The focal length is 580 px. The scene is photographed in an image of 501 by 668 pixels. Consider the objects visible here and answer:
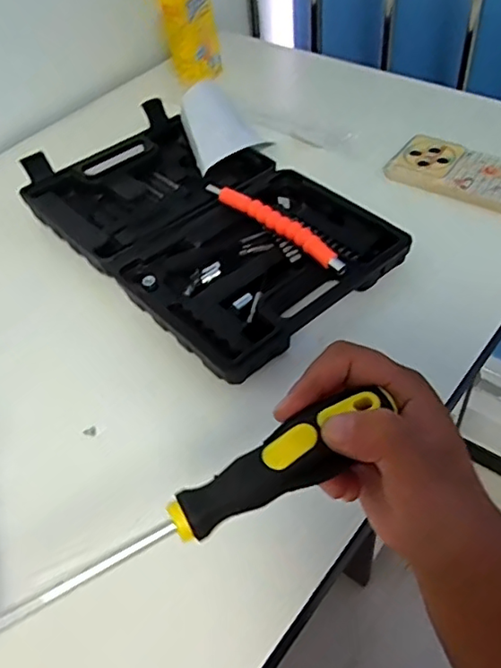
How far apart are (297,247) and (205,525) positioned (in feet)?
1.050

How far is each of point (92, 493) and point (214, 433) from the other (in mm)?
98

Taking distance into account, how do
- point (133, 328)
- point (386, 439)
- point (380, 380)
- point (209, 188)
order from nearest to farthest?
1. point (386, 439)
2. point (380, 380)
3. point (133, 328)
4. point (209, 188)

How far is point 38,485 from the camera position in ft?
1.405

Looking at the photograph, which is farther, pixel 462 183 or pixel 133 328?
pixel 462 183

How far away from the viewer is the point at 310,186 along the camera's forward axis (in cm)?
56.9

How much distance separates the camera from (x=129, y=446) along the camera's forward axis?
443mm

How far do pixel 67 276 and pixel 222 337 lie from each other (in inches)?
7.72

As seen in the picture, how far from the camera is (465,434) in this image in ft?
3.875

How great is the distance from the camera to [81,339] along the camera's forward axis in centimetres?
51.2

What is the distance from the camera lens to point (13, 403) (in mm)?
479

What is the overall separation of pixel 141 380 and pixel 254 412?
0.101 m

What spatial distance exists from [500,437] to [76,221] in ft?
3.069

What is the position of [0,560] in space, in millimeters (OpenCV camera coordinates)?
(-166, 151, 387)

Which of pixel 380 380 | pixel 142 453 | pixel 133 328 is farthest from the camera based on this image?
pixel 133 328

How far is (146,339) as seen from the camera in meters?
0.496

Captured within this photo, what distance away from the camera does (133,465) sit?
43.3cm

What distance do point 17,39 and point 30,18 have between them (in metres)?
0.038

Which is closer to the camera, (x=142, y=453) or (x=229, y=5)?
(x=142, y=453)

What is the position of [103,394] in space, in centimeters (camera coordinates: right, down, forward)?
(-11.9, 5.0, 47.5)

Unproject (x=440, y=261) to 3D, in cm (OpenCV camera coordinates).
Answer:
(21.5, -8.2, 65.0)

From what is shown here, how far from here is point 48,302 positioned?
0.550 metres

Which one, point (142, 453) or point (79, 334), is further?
point (79, 334)
